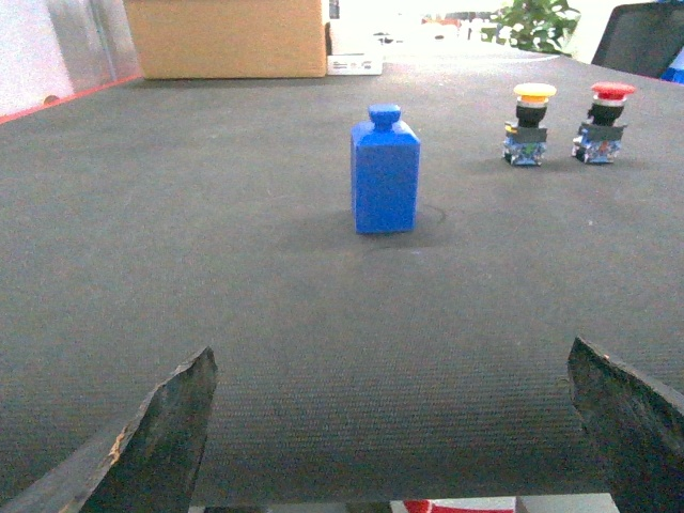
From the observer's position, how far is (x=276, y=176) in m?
0.45

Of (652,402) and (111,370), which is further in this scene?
(111,370)

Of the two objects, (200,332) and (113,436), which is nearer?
(113,436)

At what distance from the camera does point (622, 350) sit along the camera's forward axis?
0.23m

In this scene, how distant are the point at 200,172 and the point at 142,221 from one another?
123 millimetres

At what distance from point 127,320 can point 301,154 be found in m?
0.32

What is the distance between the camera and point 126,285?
0.926 feet

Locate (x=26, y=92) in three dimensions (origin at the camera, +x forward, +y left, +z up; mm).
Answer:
(799, 604, 326)

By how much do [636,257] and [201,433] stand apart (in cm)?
31.4

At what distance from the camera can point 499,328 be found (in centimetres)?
24.3

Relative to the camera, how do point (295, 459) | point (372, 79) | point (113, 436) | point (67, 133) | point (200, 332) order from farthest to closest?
point (372, 79) > point (67, 133) > point (200, 332) > point (295, 459) > point (113, 436)

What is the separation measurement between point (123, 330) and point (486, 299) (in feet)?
0.70

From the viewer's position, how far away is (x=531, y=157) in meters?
0.46

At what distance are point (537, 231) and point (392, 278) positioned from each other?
0.13 m

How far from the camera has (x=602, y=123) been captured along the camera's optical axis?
0.45 metres

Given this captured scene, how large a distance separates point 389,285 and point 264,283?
8.1 centimetres

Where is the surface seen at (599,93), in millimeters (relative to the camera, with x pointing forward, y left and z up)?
(436, -250, 177)

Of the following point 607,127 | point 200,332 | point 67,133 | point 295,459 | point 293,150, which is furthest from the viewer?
point 67,133

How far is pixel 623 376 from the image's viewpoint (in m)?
0.08

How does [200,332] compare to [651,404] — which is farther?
[200,332]

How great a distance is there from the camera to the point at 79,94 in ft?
3.01

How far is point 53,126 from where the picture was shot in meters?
0.67

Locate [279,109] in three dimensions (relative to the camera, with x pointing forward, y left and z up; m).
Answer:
(0.745, 0.125, 0.273)
